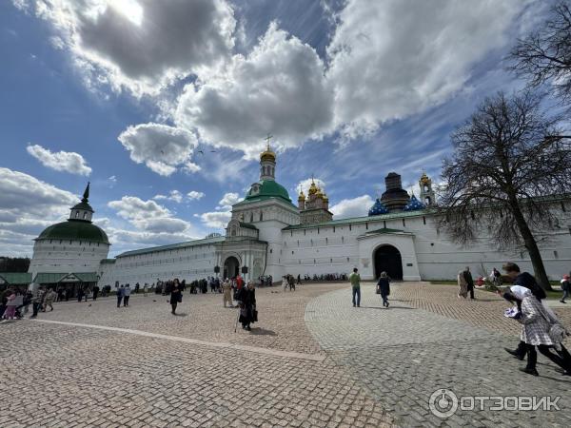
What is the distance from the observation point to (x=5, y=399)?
3.86 metres

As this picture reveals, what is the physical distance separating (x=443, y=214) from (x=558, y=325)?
13915mm

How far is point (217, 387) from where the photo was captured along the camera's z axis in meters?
3.96

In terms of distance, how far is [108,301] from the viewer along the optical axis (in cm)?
2233

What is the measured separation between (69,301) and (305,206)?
52675mm

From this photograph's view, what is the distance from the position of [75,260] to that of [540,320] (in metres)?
69.5

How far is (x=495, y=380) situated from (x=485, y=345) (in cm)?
214

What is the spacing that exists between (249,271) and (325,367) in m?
32.6

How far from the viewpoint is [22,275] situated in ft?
139

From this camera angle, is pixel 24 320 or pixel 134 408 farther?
pixel 24 320

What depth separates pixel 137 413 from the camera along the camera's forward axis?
3307 millimetres

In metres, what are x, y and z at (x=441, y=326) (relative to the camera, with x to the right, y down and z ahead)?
(4.70, 3.41, 7.34)

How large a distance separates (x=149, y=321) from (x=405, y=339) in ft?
31.7

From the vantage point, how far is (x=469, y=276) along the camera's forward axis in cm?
1243

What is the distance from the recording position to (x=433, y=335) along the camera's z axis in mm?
6500

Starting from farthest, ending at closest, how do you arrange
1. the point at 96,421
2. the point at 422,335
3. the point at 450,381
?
the point at 422,335, the point at 450,381, the point at 96,421

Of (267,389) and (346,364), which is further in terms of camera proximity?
(346,364)

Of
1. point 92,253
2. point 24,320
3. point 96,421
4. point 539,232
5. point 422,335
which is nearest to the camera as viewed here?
point 96,421

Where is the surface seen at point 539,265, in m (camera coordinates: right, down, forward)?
(13.99, 2.86, 13.41)

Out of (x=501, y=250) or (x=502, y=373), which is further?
(x=501, y=250)

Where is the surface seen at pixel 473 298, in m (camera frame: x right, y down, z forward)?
(9.47, 4.25, 12.25)

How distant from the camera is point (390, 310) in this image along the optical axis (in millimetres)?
10305

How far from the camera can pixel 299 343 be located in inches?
247
